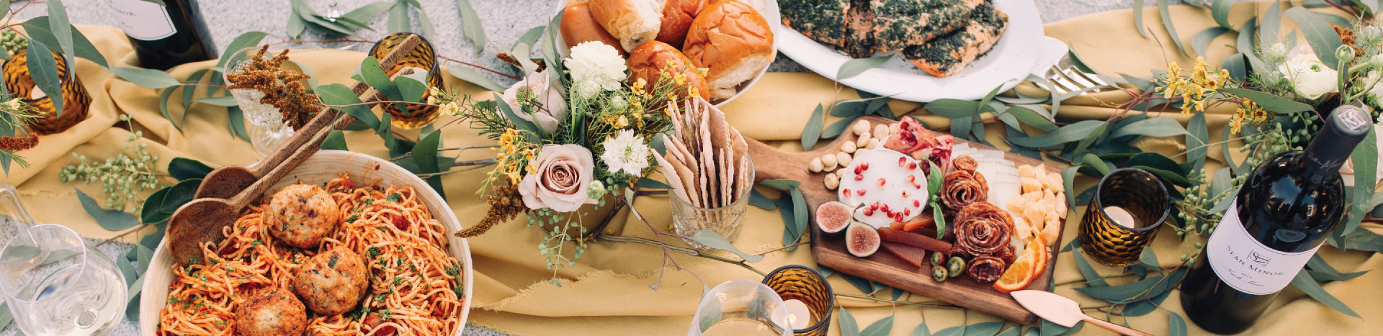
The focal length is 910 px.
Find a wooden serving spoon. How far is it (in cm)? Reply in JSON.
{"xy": [248, 176], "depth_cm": 76.7}
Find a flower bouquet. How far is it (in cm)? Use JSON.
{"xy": [569, 141], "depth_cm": 75.9}
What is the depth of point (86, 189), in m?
0.904
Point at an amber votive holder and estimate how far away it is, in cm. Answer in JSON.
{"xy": [1118, 214], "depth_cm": 84.6}
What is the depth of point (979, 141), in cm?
93.3
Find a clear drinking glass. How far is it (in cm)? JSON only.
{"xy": [256, 109], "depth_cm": 83.7}
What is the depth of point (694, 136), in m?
0.735
